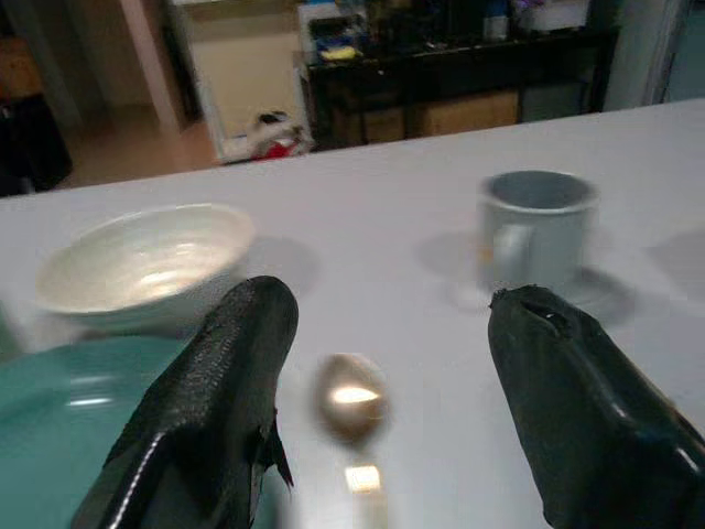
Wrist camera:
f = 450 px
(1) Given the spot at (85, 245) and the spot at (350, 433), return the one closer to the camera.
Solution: The spot at (350, 433)
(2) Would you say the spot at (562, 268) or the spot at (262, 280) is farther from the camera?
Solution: The spot at (562, 268)
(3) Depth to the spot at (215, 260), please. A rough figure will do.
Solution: 39 centimeters
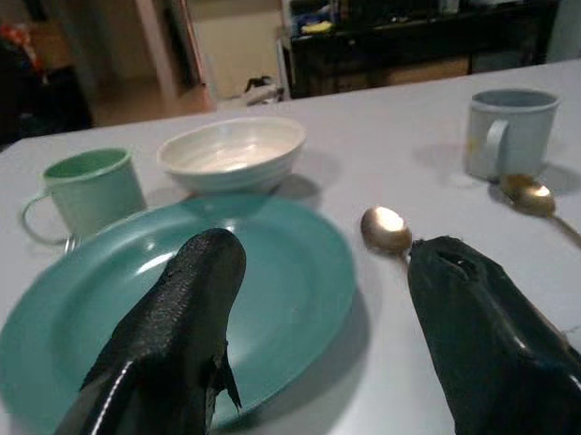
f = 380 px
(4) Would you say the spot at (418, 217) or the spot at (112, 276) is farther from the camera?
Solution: The spot at (418, 217)
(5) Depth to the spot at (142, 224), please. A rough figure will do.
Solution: 36 centimeters
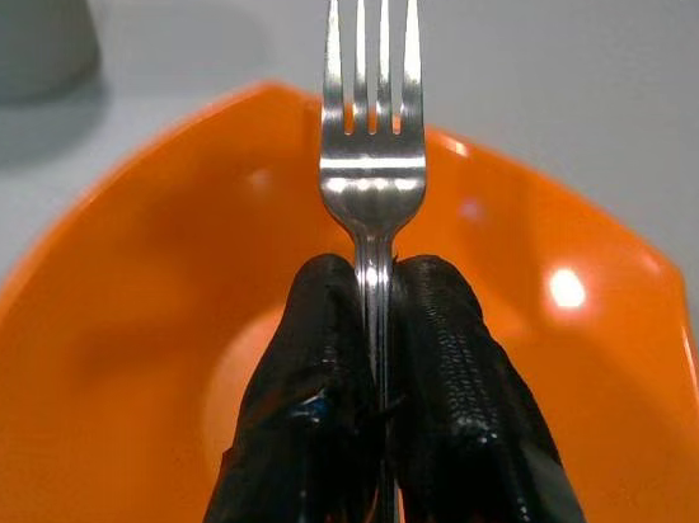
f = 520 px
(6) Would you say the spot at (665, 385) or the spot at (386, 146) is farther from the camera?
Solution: The spot at (665, 385)
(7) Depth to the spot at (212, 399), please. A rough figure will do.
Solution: 18 centimeters
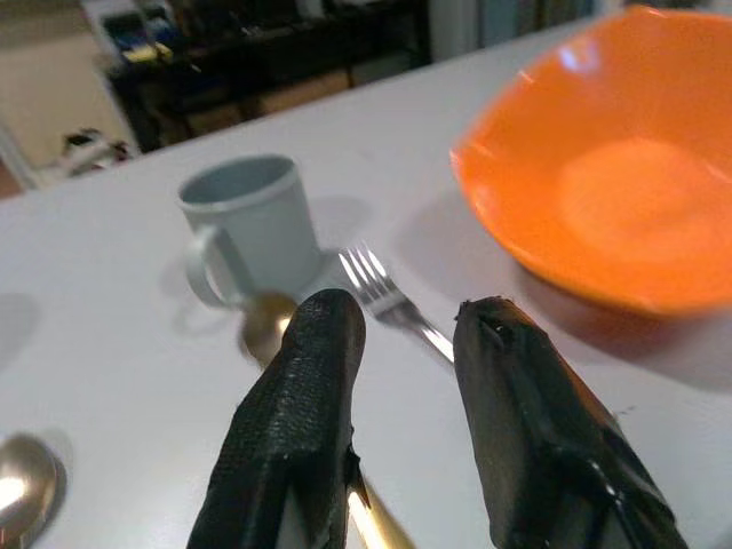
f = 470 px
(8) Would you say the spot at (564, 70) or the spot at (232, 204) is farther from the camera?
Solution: The spot at (564, 70)
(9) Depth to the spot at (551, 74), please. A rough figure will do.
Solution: 31 centimeters
